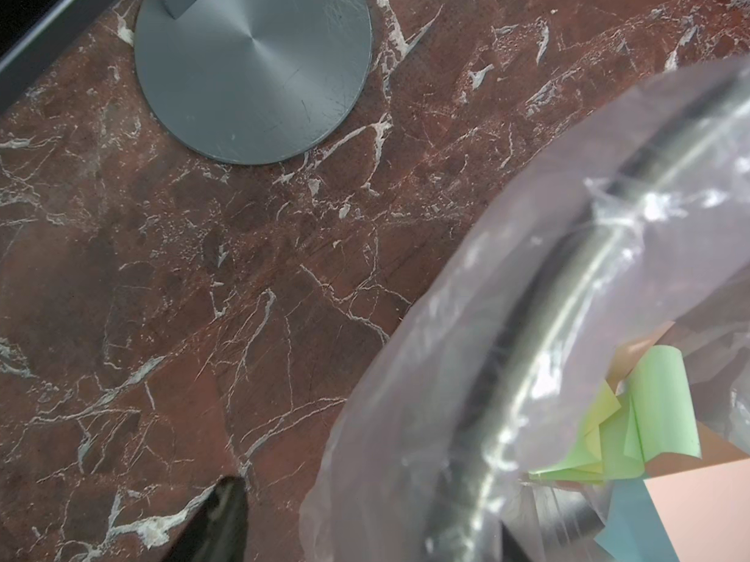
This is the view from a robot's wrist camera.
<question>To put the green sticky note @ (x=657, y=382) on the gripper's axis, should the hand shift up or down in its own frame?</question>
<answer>You'd move down.</answer>
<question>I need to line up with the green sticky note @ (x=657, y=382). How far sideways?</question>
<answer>Best guess: 16.5 centimeters right.</answer>
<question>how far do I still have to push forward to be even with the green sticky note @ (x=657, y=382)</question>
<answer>About 10.2 centimeters.</answer>
